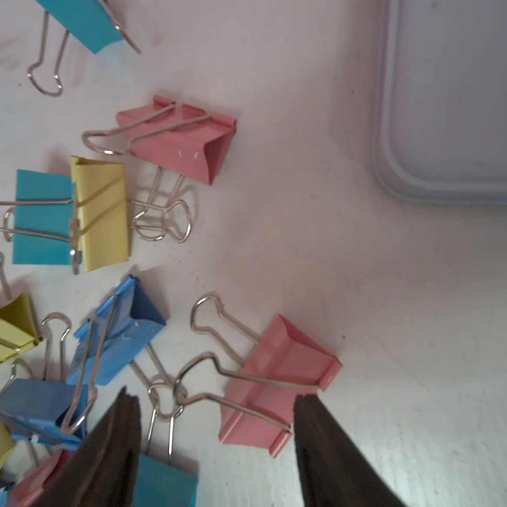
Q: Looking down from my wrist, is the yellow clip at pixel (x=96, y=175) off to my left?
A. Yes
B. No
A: A
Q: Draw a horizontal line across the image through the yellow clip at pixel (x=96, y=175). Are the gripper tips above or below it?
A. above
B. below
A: B
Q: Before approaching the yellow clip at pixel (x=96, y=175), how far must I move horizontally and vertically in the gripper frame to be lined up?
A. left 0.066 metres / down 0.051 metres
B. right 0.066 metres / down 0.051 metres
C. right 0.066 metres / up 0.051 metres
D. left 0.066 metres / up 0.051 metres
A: D
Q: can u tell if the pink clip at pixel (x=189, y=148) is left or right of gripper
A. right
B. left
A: B
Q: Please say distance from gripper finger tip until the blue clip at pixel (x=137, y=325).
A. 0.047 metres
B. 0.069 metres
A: B
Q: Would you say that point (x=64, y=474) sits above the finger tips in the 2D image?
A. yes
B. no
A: B
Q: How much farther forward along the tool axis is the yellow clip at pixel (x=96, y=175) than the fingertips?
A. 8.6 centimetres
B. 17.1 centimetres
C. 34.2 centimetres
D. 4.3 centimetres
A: A
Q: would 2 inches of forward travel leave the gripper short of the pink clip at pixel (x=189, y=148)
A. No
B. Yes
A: B
